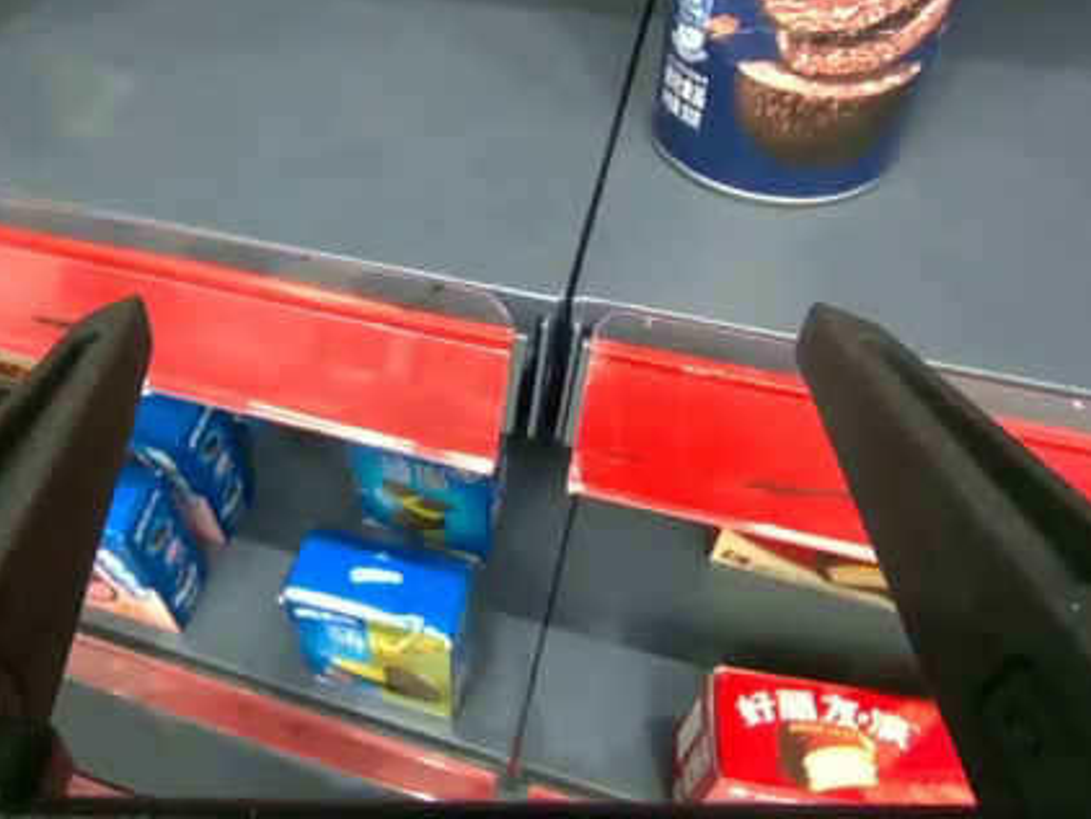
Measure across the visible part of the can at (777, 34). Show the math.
True size ≈ 6.5 cm
Opposite edges: (664, 24), (937, 50)
Apparent size = √((937 - 664)² + (50 - 24)²) = 274 px
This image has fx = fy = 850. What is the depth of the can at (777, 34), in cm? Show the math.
Distance from the camera = focal length · true size / apparent size = 850 · 6.5 / 274 = 20.2 cm
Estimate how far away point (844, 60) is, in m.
0.20
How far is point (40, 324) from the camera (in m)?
0.25
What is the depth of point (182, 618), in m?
0.57
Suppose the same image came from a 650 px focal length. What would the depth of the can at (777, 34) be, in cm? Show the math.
Distance from the camera = focal length · true size / apparent size = 650 · 6.5 / 274 = 15.4 cm
